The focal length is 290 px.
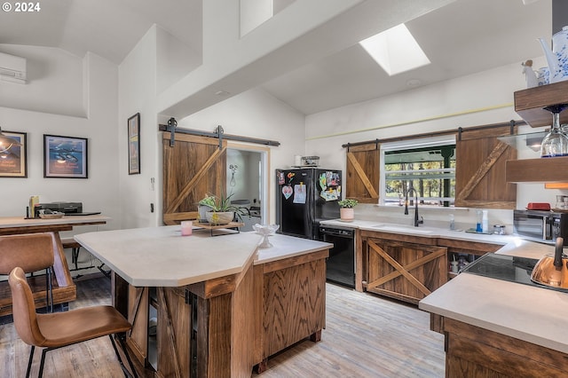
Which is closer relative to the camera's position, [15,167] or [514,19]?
[514,19]

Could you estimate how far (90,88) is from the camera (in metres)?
4.38

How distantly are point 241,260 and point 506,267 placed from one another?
60.0 inches

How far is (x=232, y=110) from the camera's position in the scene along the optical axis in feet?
14.5

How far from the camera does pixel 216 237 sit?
7.86 ft

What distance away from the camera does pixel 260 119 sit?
4.77m

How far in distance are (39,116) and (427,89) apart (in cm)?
535

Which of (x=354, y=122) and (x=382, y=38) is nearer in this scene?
(x=382, y=38)

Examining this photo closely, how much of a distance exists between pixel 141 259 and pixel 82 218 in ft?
8.07

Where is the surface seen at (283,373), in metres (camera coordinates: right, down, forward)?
(0.00, 1.35, 2.10)

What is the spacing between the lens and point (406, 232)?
334 cm

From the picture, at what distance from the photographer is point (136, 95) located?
4078 mm

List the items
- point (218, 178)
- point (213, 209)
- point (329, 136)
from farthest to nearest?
point (329, 136) → point (218, 178) → point (213, 209)

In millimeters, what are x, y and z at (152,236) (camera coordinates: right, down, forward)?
(-1111, 400, 2408)

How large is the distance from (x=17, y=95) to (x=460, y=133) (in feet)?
19.1

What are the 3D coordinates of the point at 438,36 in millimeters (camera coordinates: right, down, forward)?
(1582, -1554, 2918)

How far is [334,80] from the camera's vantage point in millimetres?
4133

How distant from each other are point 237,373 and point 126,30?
4.16 m

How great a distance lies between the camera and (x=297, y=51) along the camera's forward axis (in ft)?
6.31

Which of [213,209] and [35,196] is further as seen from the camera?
[35,196]

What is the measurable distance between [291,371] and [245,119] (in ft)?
11.6

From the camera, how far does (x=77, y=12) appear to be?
340 centimetres

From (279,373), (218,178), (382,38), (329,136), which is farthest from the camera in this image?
(329,136)
